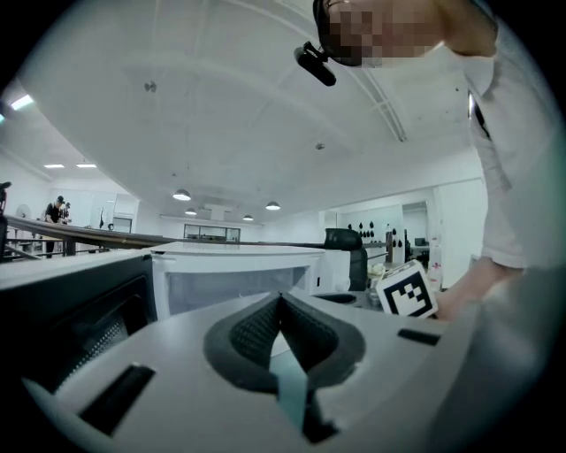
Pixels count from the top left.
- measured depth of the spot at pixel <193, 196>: 5.81 m
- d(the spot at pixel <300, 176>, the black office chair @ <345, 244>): 4.47 m
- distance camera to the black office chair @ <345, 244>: 0.96 m
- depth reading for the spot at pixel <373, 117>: 2.13 m
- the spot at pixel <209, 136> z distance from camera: 2.82 m
